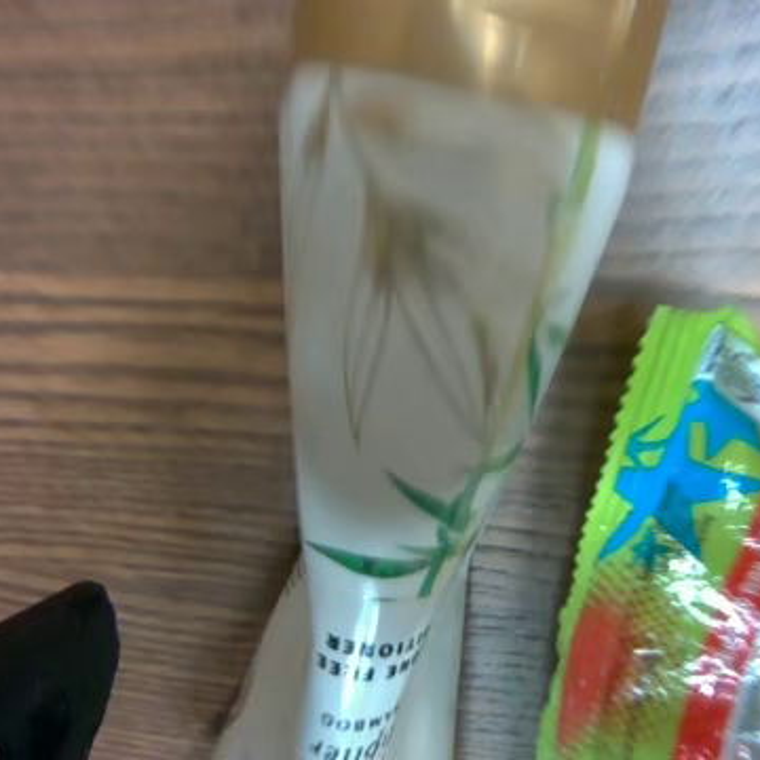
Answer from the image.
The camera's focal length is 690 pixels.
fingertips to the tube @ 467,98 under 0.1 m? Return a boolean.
True
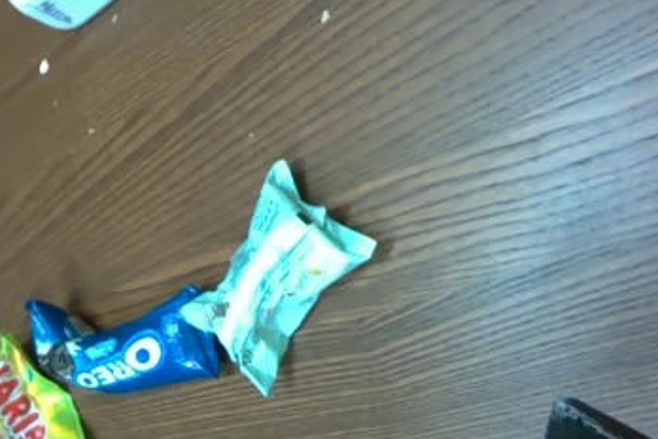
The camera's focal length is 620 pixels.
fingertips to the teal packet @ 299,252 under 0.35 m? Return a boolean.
True
